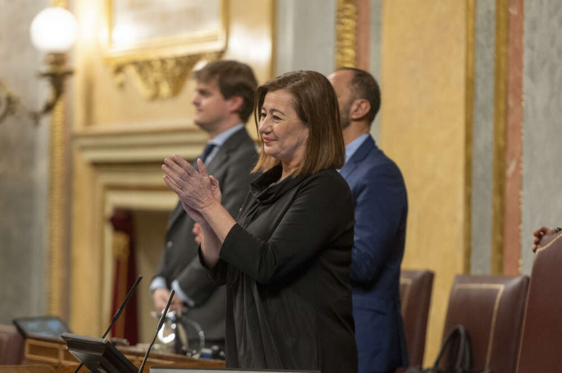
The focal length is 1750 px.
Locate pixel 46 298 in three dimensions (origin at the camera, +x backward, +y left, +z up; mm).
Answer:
(-11953, 1603, -770)

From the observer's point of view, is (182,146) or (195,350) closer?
(195,350)

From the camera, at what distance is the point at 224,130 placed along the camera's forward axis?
6414 millimetres

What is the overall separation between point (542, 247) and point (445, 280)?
9.95 ft

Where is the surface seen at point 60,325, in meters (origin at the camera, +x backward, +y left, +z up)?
(-5.84, 0.74, -0.46)

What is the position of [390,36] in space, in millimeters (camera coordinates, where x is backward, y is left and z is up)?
(-8031, -503, 690)

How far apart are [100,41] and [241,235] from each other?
7818mm

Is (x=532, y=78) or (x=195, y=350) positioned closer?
(x=195, y=350)

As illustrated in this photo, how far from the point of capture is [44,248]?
475 inches

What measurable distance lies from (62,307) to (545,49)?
5797mm

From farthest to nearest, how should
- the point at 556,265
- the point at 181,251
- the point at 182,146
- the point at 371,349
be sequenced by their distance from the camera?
the point at 182,146
the point at 181,251
the point at 371,349
the point at 556,265

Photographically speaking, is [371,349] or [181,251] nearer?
[371,349]

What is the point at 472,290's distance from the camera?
6.16m

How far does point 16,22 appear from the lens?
12227 mm

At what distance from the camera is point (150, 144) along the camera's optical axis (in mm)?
10492

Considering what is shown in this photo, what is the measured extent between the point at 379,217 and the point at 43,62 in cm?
734

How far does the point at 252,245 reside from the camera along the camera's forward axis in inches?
145

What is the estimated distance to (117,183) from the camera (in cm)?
1130

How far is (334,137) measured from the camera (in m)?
3.94

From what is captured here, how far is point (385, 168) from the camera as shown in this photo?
5.27m

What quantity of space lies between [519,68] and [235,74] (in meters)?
1.31

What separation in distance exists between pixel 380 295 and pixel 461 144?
7.55 feet

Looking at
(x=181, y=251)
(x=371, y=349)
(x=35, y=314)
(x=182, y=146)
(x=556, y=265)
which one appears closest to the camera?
(x=556, y=265)
